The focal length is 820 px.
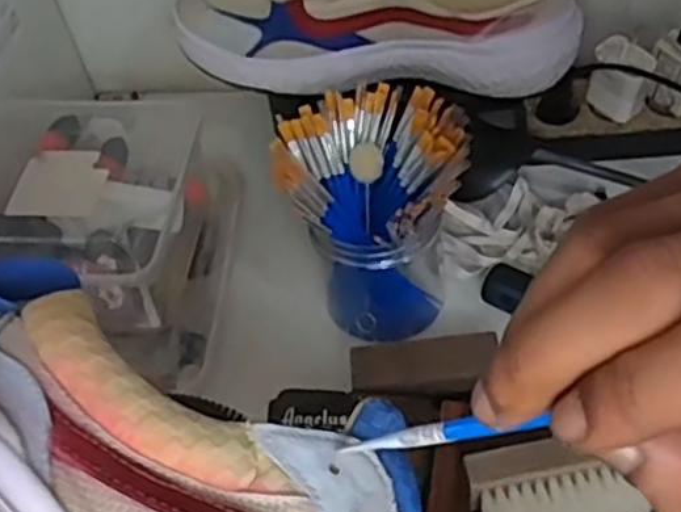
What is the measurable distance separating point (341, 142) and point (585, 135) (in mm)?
214

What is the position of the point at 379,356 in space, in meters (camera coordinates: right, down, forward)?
(0.026, 0.064, 0.515)

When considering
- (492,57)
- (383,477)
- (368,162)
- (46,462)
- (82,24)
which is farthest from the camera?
(82,24)

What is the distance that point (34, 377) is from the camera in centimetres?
22.9

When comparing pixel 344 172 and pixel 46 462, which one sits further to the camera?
pixel 344 172

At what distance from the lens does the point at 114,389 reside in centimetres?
22.8

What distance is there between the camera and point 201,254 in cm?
62.0

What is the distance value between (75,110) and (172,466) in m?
0.462

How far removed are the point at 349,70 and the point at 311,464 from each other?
427 millimetres

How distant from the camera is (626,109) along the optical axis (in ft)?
2.044

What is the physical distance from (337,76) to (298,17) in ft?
0.166

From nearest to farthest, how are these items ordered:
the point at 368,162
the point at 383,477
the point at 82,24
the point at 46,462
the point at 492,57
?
the point at 46,462
the point at 383,477
the point at 368,162
the point at 492,57
the point at 82,24

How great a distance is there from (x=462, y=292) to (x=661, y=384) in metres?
0.438

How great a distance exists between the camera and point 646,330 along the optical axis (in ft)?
0.515

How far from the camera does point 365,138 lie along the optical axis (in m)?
0.537

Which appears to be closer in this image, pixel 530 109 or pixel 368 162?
pixel 368 162

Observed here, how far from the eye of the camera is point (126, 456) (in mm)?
217

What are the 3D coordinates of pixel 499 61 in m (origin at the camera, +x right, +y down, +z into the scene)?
(0.114, -0.138, 0.590)

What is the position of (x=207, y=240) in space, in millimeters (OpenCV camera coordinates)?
(-100, -10, 629)

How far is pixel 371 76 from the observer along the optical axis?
2.046ft

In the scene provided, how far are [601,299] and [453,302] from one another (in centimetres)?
42.9

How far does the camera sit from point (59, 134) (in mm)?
592
